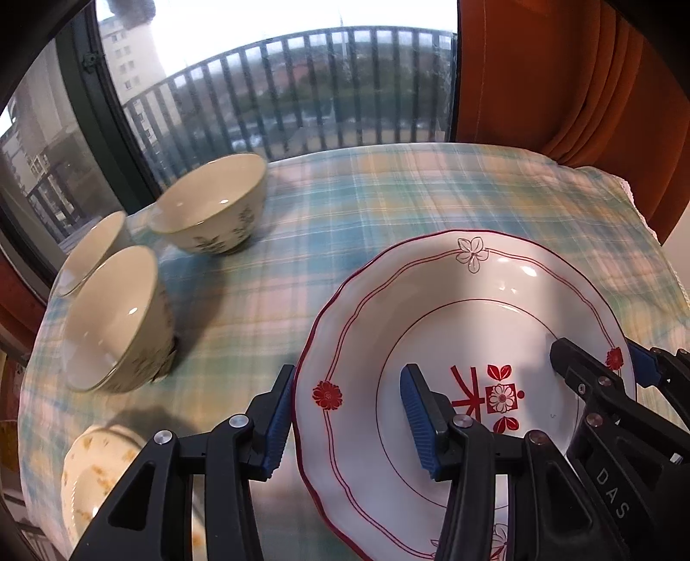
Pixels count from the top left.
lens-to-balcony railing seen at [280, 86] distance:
36.1 cm
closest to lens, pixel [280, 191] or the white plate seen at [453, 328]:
The white plate seen at [453, 328]
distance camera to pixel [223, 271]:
23.2 cm
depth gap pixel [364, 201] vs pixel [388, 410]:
14.4 cm
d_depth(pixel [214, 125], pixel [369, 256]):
18.1 cm
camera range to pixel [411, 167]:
29.6 cm
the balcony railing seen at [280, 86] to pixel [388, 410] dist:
53.1 cm
